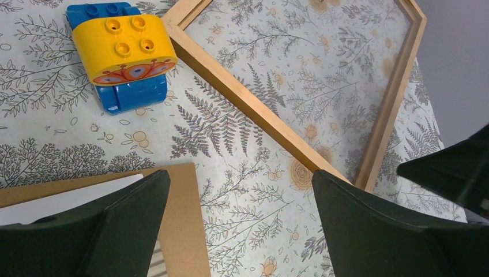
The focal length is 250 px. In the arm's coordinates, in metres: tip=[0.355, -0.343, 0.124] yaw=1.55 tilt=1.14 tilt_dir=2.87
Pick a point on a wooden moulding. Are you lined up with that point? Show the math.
Wooden moulding: at (384, 124)
Going straight down, the gripper lands at: (189, 180)
Offset right in the picture ≈ 0.303 m
Offset up in the picture ≈ 0.094 m
Picture right, in the arm's axes = (cos(yaw), sin(yaw)) = (cos(1.55), sin(1.55)) = (0.021, 1.000)
Picture up, in the arm's axes = (-sin(yaw), cos(yaw)) = (-1.000, 0.021)
Move = offset right × picture right + offset up × picture up = 0.303 × (0.021, 1.000) + 0.094 × (-1.000, 0.021) = (-0.088, 0.305) m
Target = tip + move = (0.355, -0.343) + (-0.088, 0.305) = (0.267, -0.038) m
Distance to move = √((-0.088)² + 0.305²) = 0.317 m
Lined up (within 0.02 m)? 0.317 ≥ 0.02, so no
